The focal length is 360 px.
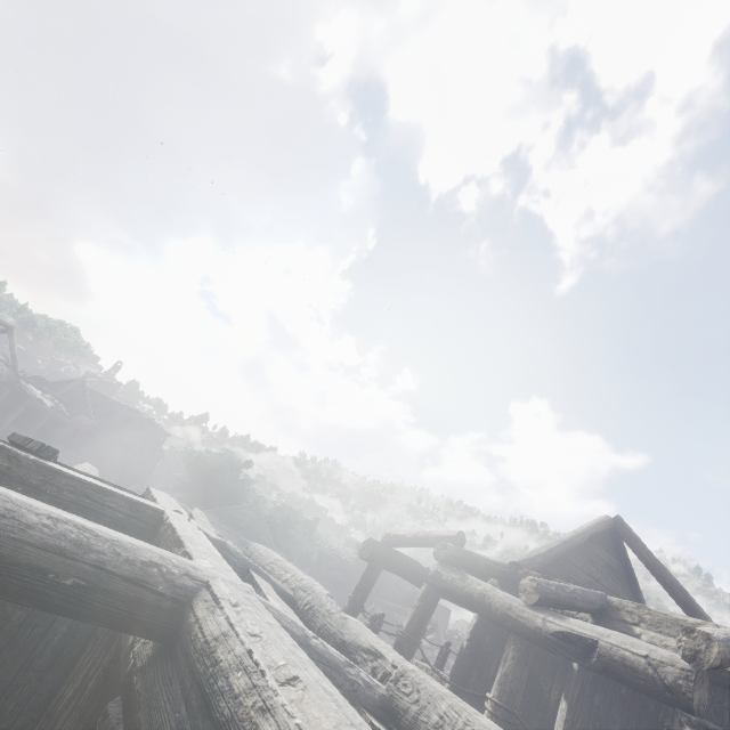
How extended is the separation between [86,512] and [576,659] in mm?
6821

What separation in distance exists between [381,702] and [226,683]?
226 centimetres

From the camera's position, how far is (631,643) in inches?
194

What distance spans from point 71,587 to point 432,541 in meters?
8.19

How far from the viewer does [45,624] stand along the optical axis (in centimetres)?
371

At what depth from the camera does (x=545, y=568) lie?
10.3 meters

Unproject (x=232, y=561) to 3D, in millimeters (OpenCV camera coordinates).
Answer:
(-1655, 2451, 4547)

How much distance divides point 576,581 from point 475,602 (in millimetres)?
6273

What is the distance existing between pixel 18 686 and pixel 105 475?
161 ft

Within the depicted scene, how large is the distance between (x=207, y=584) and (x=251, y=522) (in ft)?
141

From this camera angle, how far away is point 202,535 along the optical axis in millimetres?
3928

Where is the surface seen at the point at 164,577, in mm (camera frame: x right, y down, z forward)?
(-1214, 1290, 2213)

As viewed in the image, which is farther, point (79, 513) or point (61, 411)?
point (61, 411)

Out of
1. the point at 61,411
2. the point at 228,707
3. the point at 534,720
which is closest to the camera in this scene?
the point at 228,707

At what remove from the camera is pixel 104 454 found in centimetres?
4022

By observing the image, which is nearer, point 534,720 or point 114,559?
point 114,559

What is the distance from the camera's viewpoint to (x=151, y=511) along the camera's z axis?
14.2 feet

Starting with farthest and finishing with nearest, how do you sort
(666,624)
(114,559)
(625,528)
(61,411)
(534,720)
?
(61,411) → (625,528) → (534,720) → (666,624) → (114,559)

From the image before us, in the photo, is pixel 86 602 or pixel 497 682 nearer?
pixel 86 602

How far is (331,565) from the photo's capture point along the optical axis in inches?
1730

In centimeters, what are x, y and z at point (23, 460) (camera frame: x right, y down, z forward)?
(-348, 97, 371)

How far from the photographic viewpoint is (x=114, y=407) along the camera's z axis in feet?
141

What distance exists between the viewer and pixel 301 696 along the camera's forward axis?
1.40 m
